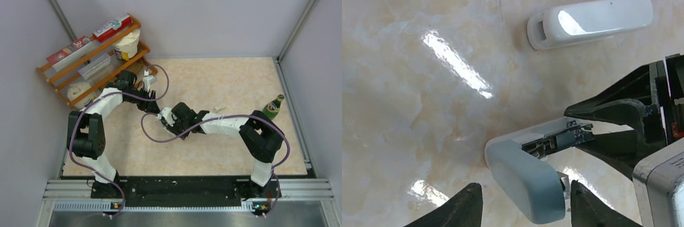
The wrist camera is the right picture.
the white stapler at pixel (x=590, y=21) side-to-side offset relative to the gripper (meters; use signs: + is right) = 0.051
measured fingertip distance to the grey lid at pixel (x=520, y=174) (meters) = 0.013
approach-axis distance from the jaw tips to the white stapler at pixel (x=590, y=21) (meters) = 0.154
